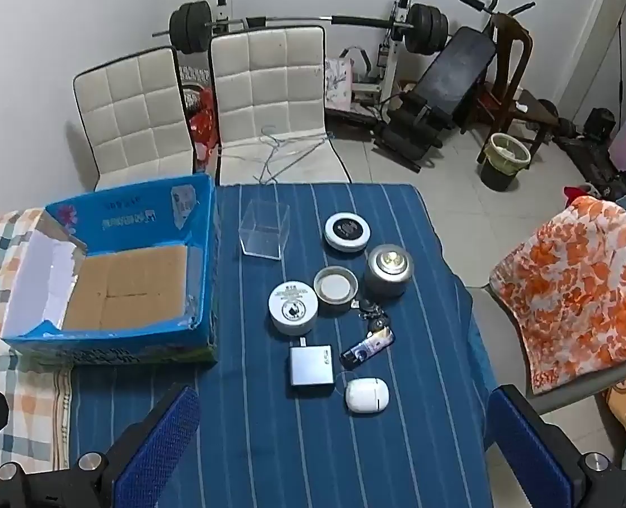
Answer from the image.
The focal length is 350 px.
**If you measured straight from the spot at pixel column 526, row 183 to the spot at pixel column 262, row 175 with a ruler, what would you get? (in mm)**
1617 millimetres

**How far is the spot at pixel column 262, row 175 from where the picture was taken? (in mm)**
1072 millimetres

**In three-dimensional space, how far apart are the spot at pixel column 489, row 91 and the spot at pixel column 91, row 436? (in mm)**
2251 millimetres

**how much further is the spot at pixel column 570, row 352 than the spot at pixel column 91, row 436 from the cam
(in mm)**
208 millimetres

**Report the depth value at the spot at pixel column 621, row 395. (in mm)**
862 millimetres

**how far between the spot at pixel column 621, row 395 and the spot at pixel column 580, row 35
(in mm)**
2448 millimetres

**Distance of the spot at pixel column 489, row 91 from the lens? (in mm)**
1700 millimetres

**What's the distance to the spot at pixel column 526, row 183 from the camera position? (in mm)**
1786 millimetres

